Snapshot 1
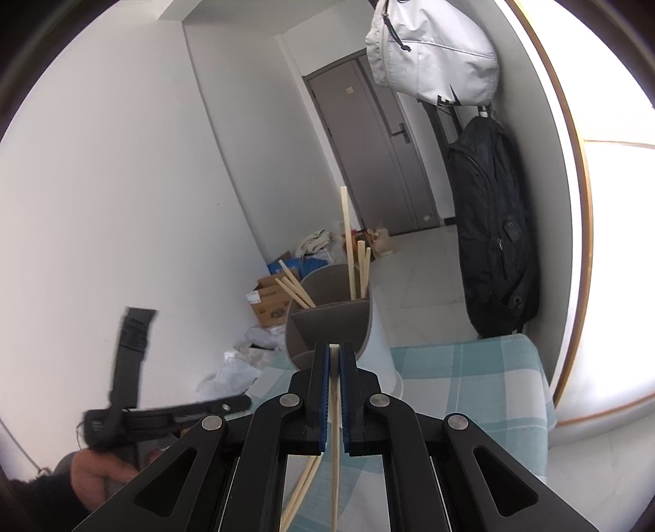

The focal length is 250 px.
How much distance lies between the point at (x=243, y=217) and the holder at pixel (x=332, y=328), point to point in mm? 1304 mm
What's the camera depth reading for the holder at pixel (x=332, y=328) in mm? 291 mm
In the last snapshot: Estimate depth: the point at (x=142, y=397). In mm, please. 748 mm
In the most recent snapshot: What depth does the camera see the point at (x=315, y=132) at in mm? 2294 mm
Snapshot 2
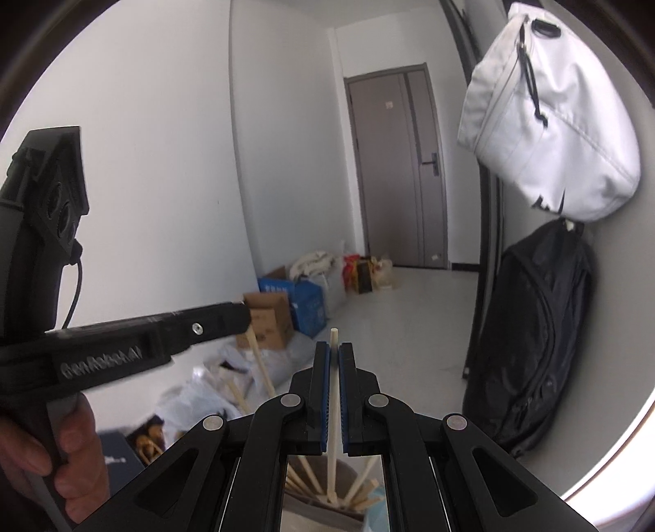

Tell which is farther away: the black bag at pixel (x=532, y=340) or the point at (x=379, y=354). the point at (x=379, y=354)
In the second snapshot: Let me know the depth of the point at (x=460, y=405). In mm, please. 830 mm
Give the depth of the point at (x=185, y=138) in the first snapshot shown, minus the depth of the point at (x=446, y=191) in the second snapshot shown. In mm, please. -978 mm
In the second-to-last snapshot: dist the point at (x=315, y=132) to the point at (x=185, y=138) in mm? 1609 mm
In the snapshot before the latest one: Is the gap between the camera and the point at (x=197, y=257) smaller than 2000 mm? yep
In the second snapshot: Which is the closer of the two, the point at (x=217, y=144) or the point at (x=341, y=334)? the point at (x=217, y=144)
